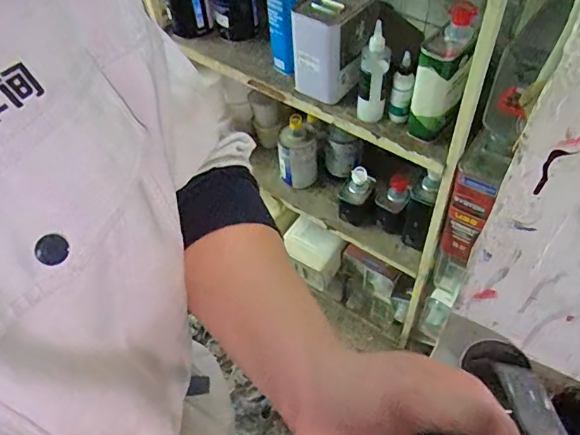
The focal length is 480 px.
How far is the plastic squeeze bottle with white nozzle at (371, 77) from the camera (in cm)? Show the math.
Endpoints: (380, 19), (367, 122)
Real size ≈ 17.1 cm
Apparent size = √((380 - 367)² + (122 - 19)²) = 104 px
Depth = focal length × real size / apparent size = 480 × 17.1 / 104 = 78.9 cm
